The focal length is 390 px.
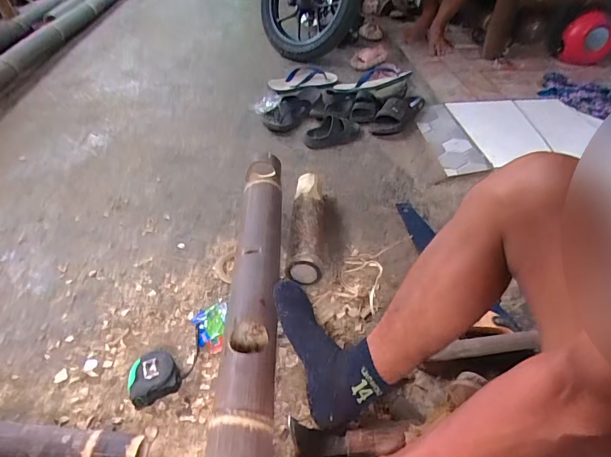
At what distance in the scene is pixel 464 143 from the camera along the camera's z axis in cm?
111.5

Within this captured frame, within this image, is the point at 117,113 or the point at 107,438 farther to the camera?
the point at 117,113

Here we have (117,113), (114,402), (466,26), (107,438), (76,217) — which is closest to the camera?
(107,438)

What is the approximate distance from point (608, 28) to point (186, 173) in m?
1.572

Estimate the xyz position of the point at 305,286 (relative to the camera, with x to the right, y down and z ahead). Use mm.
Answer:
(1, 120, 816)

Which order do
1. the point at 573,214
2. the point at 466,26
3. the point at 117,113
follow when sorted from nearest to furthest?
the point at 573,214 < the point at 117,113 < the point at 466,26

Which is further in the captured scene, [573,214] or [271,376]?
[271,376]

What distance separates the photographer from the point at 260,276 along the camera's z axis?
67.8 centimetres

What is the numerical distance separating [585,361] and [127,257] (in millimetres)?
938

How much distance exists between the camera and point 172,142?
148.7 cm

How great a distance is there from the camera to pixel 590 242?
1.286 feet

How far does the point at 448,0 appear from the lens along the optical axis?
4.866 feet

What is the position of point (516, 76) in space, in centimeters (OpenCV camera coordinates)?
(75.9, -54.7, 141.2)

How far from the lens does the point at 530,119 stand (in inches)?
47.49

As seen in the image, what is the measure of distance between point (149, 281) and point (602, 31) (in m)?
1.710

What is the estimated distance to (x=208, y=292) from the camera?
2.681ft

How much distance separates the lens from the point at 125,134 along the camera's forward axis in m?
1.453

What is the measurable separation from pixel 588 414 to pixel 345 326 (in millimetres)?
455

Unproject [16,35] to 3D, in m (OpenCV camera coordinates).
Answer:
(-1.410, -0.939, 1.915)

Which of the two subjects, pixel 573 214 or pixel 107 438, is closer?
pixel 573 214

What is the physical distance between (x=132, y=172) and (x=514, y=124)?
3.916ft

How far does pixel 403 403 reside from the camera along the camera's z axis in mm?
666

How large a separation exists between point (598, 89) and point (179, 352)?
1445 mm
